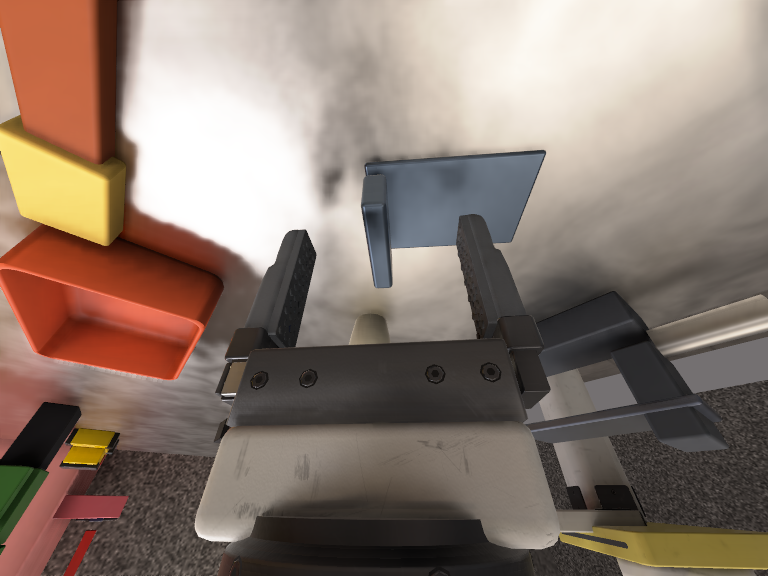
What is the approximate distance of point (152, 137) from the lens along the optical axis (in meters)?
0.12

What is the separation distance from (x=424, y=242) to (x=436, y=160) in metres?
0.05

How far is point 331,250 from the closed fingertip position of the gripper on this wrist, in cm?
5.0

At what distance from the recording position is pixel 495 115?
0.11m

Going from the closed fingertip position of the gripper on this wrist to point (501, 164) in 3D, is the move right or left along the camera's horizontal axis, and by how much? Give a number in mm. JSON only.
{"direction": "right", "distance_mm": 53}

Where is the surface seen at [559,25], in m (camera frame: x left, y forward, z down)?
(-0.057, 0.088, -0.085)

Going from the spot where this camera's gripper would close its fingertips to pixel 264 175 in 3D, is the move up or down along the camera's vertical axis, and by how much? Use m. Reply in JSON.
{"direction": "up", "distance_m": 0.029}

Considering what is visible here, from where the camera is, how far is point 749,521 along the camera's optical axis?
2.45 m

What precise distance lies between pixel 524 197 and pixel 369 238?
0.267 feet

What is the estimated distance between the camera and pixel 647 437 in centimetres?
314.6

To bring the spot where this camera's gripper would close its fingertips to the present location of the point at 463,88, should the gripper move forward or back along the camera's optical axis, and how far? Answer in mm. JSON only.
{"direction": "back", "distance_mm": 27}

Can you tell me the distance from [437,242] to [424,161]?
0.05 metres

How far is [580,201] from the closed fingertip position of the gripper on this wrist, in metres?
0.10

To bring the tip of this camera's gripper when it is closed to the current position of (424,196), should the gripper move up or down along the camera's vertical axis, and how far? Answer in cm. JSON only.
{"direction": "up", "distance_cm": 2.1}

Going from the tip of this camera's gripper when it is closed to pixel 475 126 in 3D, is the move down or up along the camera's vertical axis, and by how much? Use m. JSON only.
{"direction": "up", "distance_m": 0.042}

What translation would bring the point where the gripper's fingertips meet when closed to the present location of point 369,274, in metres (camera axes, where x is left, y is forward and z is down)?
(0.009, 0.056, 0.015)

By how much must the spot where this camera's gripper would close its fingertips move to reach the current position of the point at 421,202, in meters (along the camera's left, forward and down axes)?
(-0.019, 0.008, -0.019)

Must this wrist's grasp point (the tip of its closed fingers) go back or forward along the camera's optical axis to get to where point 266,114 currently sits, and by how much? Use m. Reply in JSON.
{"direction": "back", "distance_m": 0.020}

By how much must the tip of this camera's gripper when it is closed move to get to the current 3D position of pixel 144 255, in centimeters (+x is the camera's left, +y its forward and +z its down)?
(14.1, 3.2, 0.5)

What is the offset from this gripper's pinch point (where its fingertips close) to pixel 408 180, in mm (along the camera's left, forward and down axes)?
(-12, -1, -26)
